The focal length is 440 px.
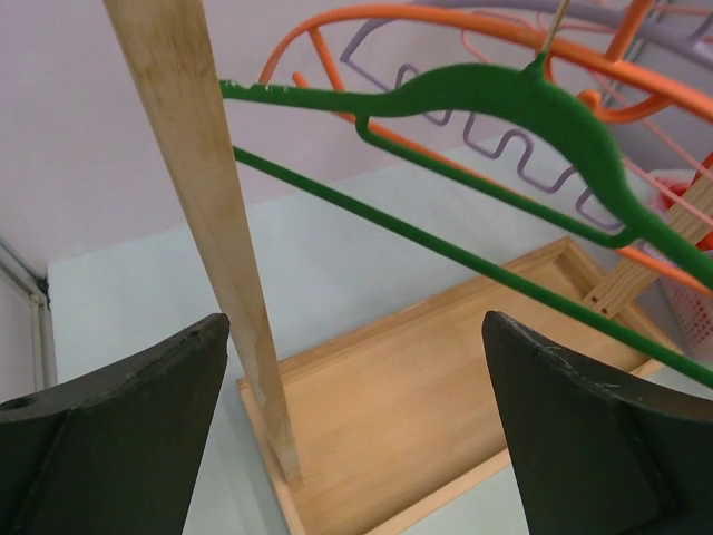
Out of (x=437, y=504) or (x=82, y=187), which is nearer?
(x=437, y=504)

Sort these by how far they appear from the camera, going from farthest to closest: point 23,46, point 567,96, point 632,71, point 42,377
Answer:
point 42,377, point 23,46, point 632,71, point 567,96

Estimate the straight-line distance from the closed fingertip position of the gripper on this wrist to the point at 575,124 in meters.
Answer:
0.110

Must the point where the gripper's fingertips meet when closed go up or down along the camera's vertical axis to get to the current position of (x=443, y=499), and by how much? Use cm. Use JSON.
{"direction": "down", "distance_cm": 23.7}

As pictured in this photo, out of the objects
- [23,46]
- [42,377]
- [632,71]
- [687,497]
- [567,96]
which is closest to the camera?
[687,497]

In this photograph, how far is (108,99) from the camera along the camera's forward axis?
0.553 m

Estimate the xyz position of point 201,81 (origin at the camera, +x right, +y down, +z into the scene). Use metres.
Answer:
(-0.036, -0.042, 0.097)

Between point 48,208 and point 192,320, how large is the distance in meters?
0.262

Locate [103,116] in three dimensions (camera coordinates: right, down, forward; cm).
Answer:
(-33.7, -20.2, 56.5)

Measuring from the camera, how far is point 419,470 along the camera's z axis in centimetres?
54.3

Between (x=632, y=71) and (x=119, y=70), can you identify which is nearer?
(x=632, y=71)

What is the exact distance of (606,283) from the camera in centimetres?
64.8

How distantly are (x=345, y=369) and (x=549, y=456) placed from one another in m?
0.530

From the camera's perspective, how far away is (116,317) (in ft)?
2.116

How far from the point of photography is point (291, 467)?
0.422 meters

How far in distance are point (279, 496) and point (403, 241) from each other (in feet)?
1.467

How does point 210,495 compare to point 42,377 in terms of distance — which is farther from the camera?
point 42,377

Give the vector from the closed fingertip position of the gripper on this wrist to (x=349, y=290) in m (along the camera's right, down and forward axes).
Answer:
(-0.016, 0.013, 0.548)

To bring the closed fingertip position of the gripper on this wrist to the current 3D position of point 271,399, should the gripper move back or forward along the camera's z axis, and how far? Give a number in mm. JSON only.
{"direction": "forward", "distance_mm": 104}

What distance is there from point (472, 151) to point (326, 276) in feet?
1.460

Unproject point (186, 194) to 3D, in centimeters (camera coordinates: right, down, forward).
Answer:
(-4.8, -2.1, 11.9)

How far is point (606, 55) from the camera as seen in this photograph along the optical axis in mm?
193

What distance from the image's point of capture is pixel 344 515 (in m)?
0.509

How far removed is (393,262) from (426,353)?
0.172 meters

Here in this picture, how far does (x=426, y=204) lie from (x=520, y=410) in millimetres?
729

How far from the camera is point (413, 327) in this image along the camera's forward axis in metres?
0.655

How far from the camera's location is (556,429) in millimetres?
94
